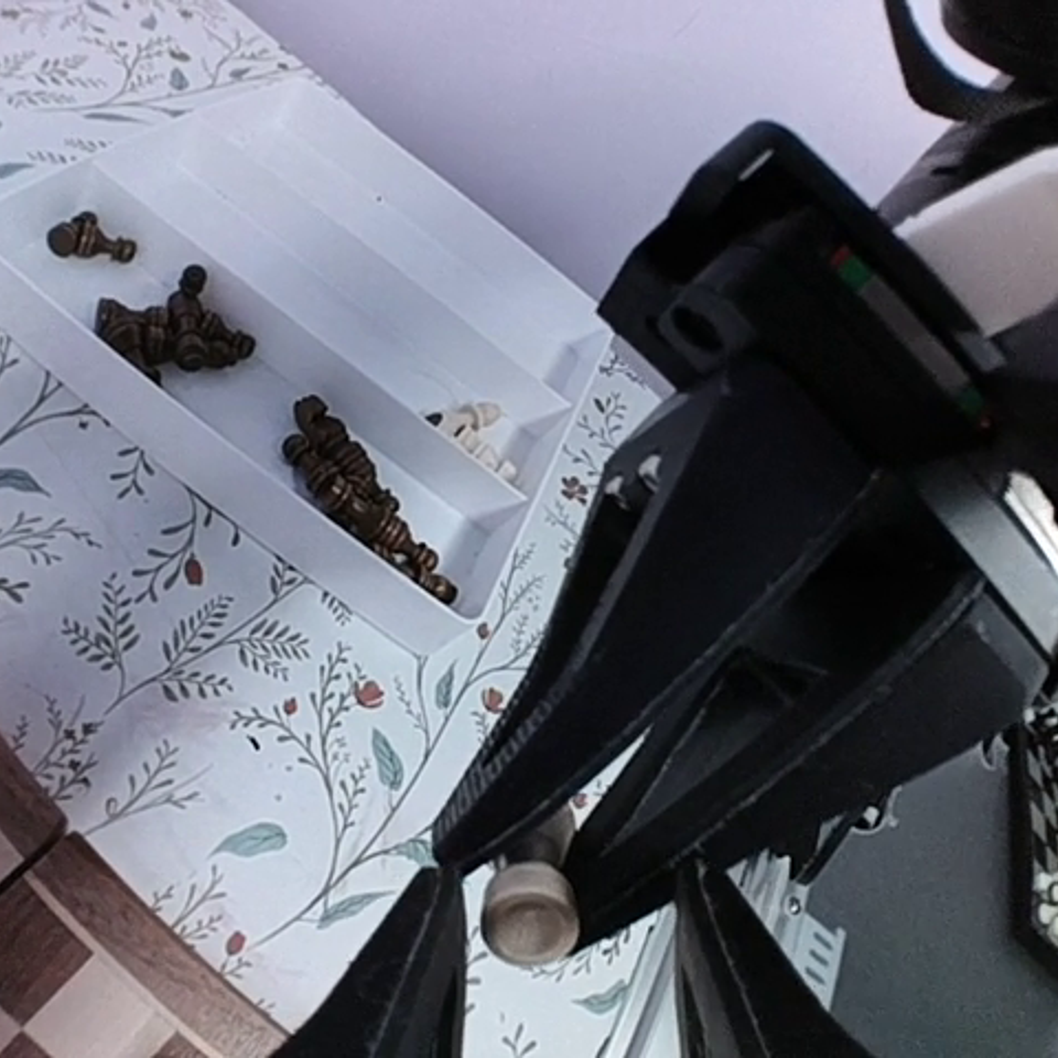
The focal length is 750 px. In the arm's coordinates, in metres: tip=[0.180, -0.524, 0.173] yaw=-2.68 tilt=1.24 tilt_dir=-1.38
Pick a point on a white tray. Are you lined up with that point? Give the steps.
White tray: pixel (391, 303)
Going straight down, the gripper lands at: (571, 898)
Error right in the image: about -0.009 m
Error up in the image: about 0.307 m
Image right, in the arm's axes = (cos(yaw), sin(yaw)) = (cos(-2.68), sin(-2.68)) = (-0.895, -0.445)
Image up, in the arm's axes = (-sin(yaw), cos(yaw)) = (0.445, -0.895)
Move = error right * image right + error up * image up = -0.009 * (-0.895, -0.445) + 0.307 * (0.445, -0.895) = (0.145, -0.271) m
Goal = tip + move = (0.180, -0.524) + (0.145, -0.271) = (0.325, -0.795) m
Length of the move = sqrt(0.145^2 + (-0.271)^2) = 0.307 m
Lined up (within 0.02 m)? 0.307 >= 0.02, so no
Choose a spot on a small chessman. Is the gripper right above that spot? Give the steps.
Small chessman: pixel (78, 236)
Going straight down, the gripper lands at: (571, 898)
Error right in the image: about -0.162 m
Error up in the image: about 0.247 m
Image right, in the arm's axes = (cos(yaw), sin(yaw)) = (cos(-2.68), sin(-2.68)) = (-0.895, -0.445)
Image up, in the arm's axes = (-sin(yaw), cos(yaw)) = (0.445, -0.895)
Move = error right * image right + error up * image up = -0.162 * (-0.895, -0.445) + 0.247 * (0.445, -0.895) = (0.255, -0.149) m
Goal = tip + move = (0.180, -0.524) + (0.255, -0.149) = (0.435, -0.673) m
Length of the move = sqrt(0.255^2 + (-0.149)^2) = 0.295 m
Lined up (within 0.02 m)? 0.295 >= 0.02, so no
